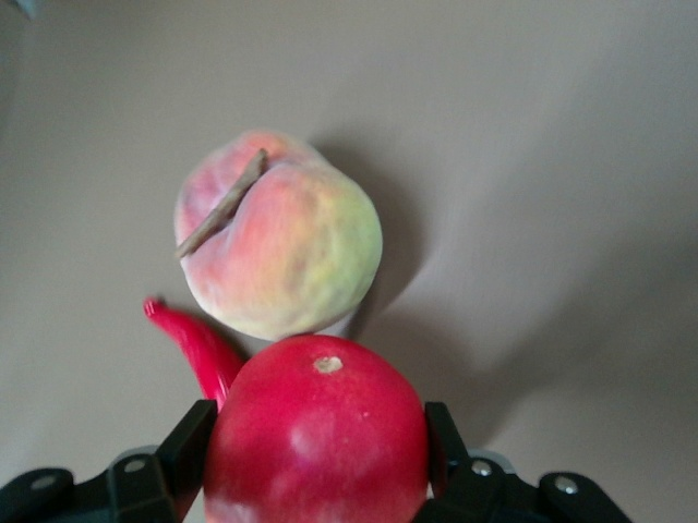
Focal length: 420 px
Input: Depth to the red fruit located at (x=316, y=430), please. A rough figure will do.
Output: 0.12m.
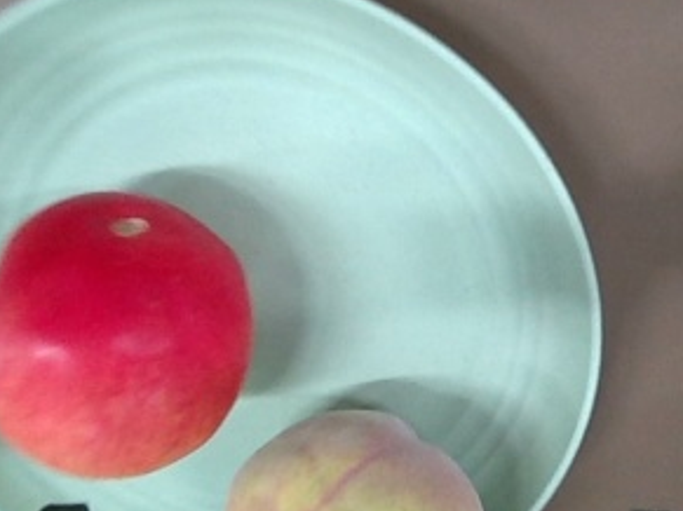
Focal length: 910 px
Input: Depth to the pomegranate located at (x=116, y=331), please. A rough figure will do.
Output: 0.24m.
